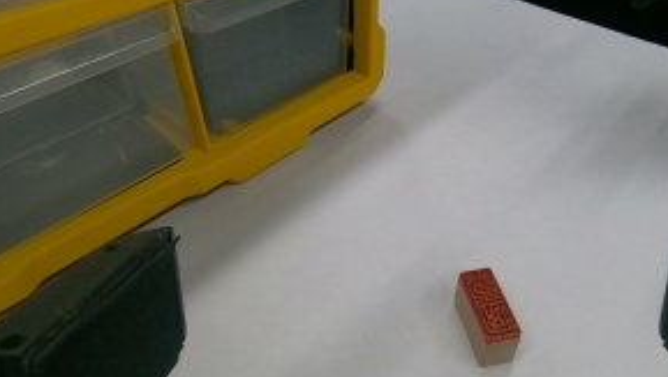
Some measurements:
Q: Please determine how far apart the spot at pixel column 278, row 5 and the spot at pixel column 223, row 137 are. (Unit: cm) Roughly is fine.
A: Estimated: 8cm.
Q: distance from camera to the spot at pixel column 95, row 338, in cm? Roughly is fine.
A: 7cm or so.
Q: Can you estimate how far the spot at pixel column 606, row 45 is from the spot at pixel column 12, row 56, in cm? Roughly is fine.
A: ~42cm
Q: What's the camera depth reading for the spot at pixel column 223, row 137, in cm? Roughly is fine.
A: About 29cm from the camera.
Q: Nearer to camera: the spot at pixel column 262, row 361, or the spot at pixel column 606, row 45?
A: Going with the spot at pixel column 262, row 361.
